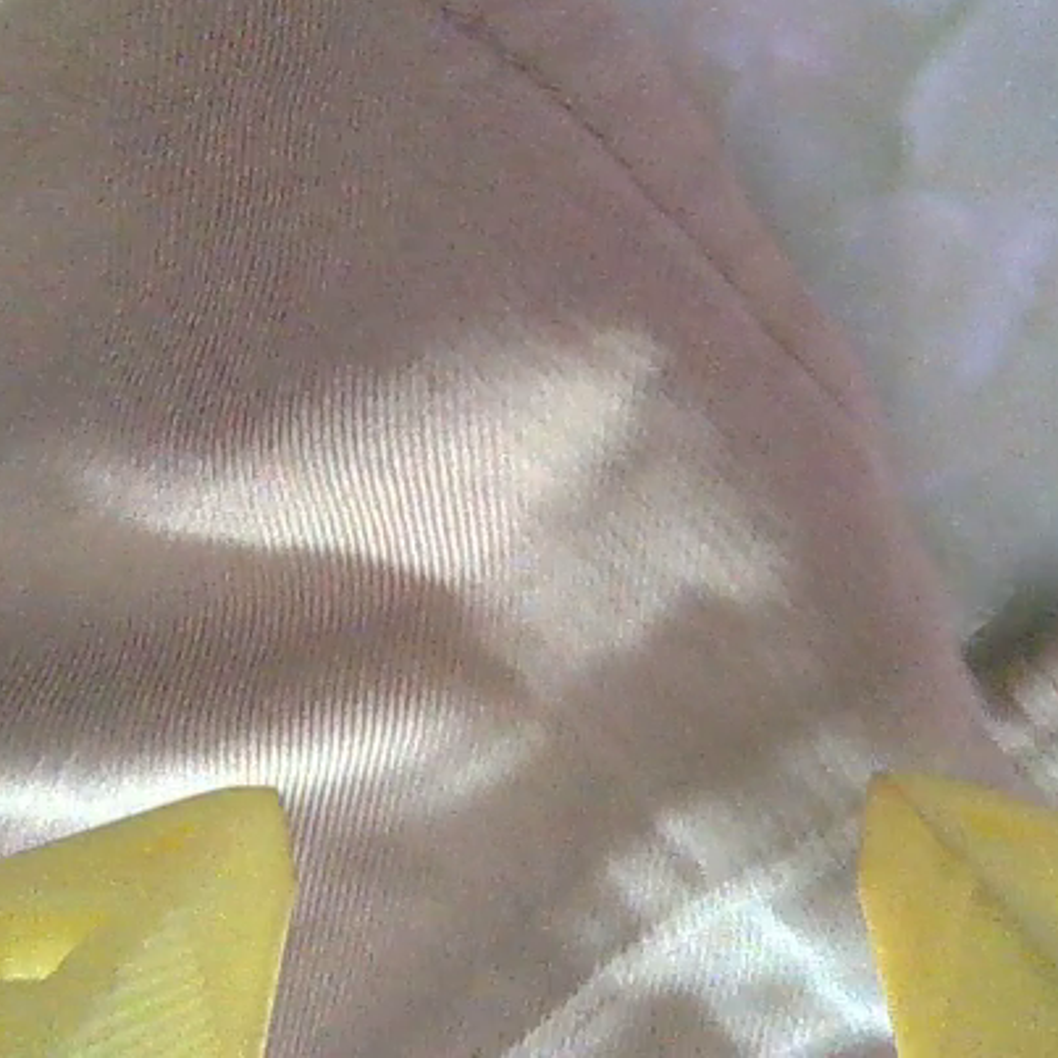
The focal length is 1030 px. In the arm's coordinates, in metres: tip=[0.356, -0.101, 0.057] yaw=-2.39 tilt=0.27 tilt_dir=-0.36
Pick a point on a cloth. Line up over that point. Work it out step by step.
Cloth: pixel (371, 481)
Going straight down, the gripper lands at: (615, 641)
Offset right in the image ~ -0.030 m
Offset up in the image ~ 0.023 m
Image right, in the arm's axes = (cos(yaw), sin(yaw)) = (cos(-2.39), sin(-2.39)) = (-0.731, -0.683)
Image up, in the arm's axes = (-sin(yaw), cos(yaw)) = (0.683, -0.731)
Move = offset right * image right + offset up * image up = -0.030 * (-0.731, -0.683) + 0.023 * (0.683, -0.731) = (0.038, 0.004) m
New position = tip + move = (0.356, -0.101) + (0.038, 0.004) = (0.394, -0.097) m
Length of the move = sqrt(0.038**2 + 0.004**2) = 0.038 m
Lined up before moving (within 0.02 m)? 0.038 >= 0.02, so no
